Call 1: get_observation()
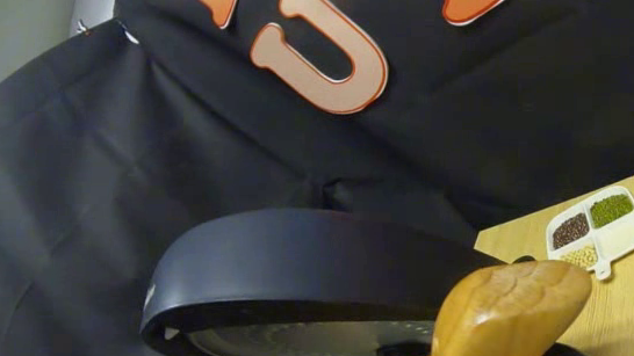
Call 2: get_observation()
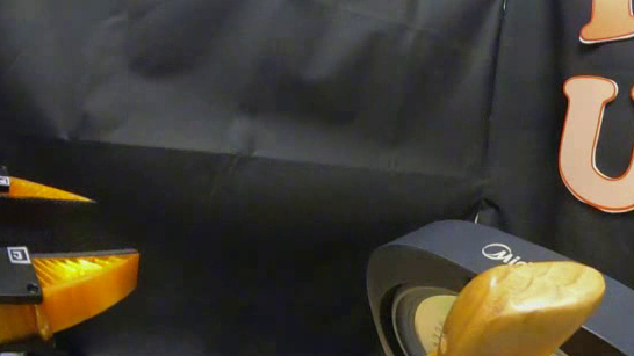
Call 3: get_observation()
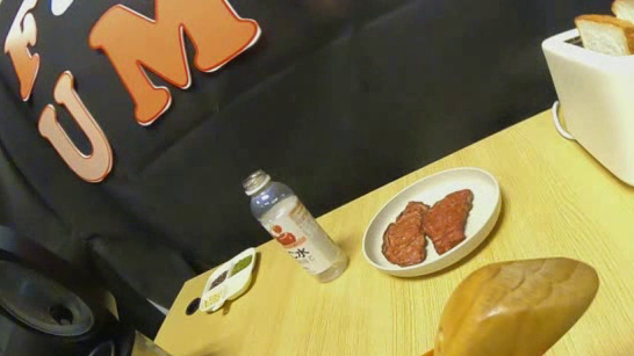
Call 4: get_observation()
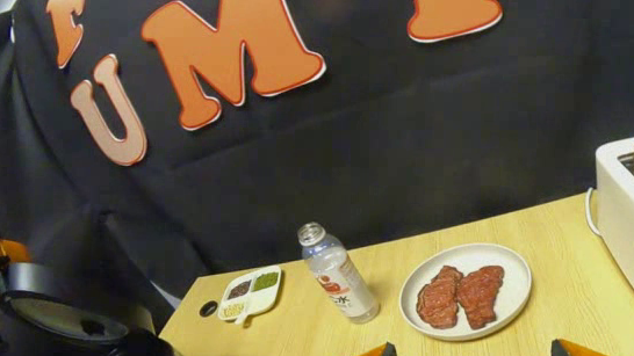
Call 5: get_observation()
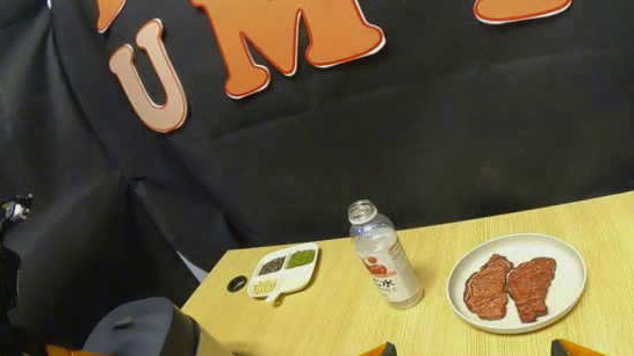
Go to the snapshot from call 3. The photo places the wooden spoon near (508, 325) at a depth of seven centimetres.
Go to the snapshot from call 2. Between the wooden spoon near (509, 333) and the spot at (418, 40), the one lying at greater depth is the spot at (418, 40).
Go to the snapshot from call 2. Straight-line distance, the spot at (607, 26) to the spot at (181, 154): ninety-nine centimetres.
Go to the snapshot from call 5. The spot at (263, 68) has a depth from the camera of seventy-two centimetres.
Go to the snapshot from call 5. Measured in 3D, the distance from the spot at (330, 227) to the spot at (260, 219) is twenty centimetres.
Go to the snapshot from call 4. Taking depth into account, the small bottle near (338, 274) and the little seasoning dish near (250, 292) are thirty-five centimetres apart.
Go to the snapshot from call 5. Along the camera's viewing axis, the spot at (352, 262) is seventy-one centimetres out.
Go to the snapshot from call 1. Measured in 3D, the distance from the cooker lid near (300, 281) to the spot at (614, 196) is fifty-seven centimetres.
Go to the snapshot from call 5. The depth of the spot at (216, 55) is seventy-six centimetres.
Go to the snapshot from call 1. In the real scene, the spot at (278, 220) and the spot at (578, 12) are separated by fifty-two centimetres, point to point.
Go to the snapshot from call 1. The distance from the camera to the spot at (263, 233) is thirteen centimetres.
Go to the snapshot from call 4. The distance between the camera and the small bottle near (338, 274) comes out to fifty-one centimetres.
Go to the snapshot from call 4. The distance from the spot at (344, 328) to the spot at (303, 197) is thirty-four centimetres.
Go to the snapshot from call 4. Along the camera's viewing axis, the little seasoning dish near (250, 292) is seventy-nine centimetres out.
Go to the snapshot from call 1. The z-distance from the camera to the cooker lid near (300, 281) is eleven centimetres.
